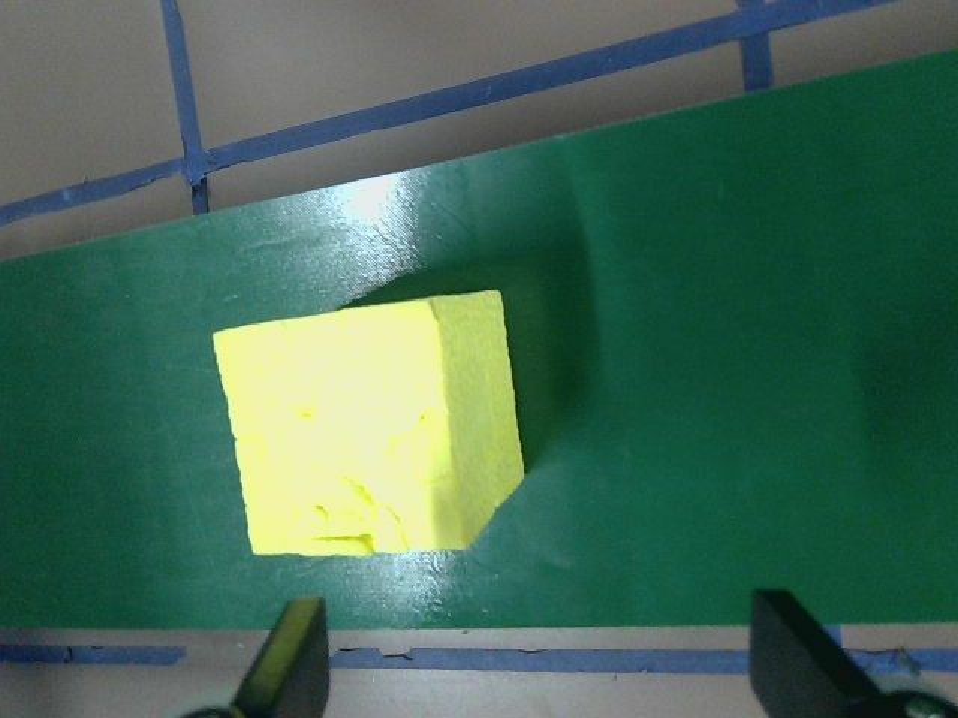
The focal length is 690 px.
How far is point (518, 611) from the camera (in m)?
0.219
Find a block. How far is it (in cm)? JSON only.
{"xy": [371, 421], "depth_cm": 16.2}
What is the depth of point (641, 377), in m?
0.203
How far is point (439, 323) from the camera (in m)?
0.157
